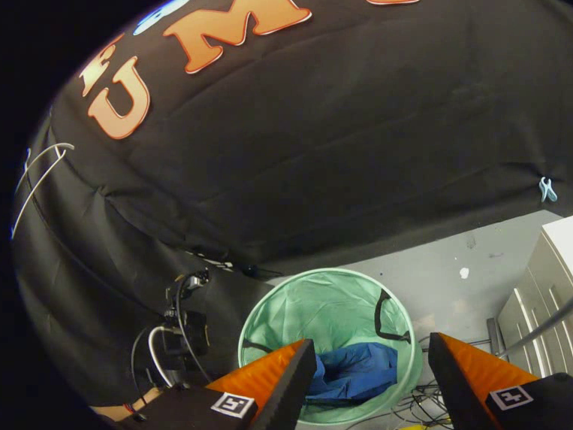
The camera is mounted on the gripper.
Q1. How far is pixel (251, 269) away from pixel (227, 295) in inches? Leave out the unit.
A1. 8.1

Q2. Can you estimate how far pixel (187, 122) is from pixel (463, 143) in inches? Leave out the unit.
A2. 33.3

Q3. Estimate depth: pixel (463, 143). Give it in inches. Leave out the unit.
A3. 21.6

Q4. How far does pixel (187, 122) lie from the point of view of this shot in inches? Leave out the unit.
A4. 26.1

